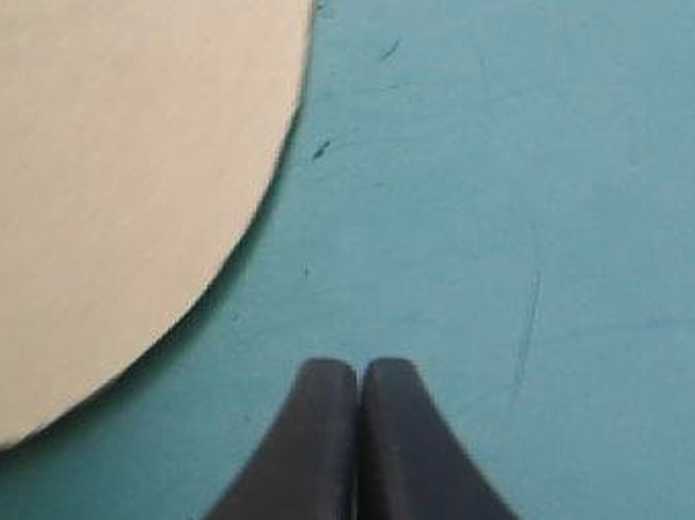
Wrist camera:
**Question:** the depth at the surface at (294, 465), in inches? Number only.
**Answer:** 3.7

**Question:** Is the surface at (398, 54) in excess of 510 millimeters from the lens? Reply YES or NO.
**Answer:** NO.

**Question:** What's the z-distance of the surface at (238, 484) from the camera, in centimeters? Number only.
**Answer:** 9.1

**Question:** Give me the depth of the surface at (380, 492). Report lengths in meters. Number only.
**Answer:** 0.093

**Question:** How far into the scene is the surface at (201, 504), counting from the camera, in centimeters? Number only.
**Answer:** 22.6

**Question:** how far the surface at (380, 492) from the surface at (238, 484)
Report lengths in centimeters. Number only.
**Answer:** 1.3

